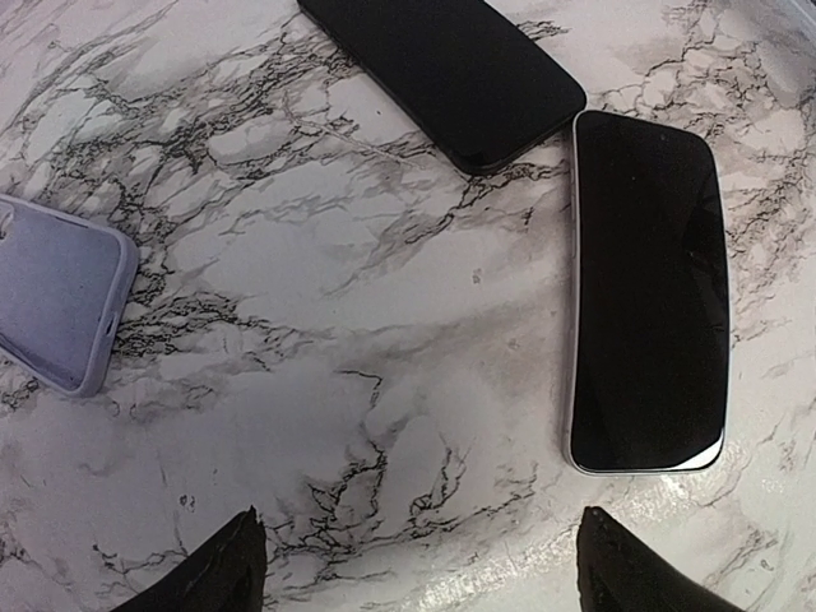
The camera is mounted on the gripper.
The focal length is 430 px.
- Is the lavender case at 66,267 positioned on the left of my jaws? (yes/no)
- yes
- In the camera image, which side of the hand is the black phone at 653,338 on: right or left?
- right
- Which vertical direction in the image takes the gripper toward the lavender case at 66,267, down or up?
- up
- Does 4 centimetres of forward motion overshoot the black phone at 653,338, in terms of where the gripper's fingertips end up? (yes/no)
- no
